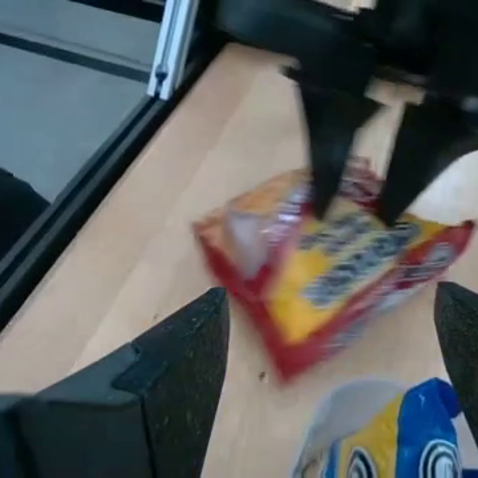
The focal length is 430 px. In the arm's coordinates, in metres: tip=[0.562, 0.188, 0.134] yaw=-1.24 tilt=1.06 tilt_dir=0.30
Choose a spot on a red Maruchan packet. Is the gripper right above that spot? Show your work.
Red Maruchan packet: at (314, 272)
Spot straight below the gripper: (291, 451)
Gap right in the picture ≈ 0.008 m
Gap up in the picture ≈ 0.072 m
Picture right, in the arm's axes = (cos(yaw), sin(yaw)) = (cos(-1.24), sin(-1.24)) = (0.325, -0.946)
Picture up, in the arm's axes = (-sin(yaw), cos(yaw)) = (0.946, 0.325)
Move = gap right × picture right + gap up × picture up = 0.008 × (0.325, -0.946) + 0.072 × (0.946, 0.325) = (0.071, 0.016) m
Goal = tip + move = (0.562, 0.188) + (0.071, 0.016) = (0.633, 0.204) m
Distance to move = √(0.071² + 0.016²) = 0.073 m
Lined up (within 0.02 m)? 0.073 ≥ 0.02, so no
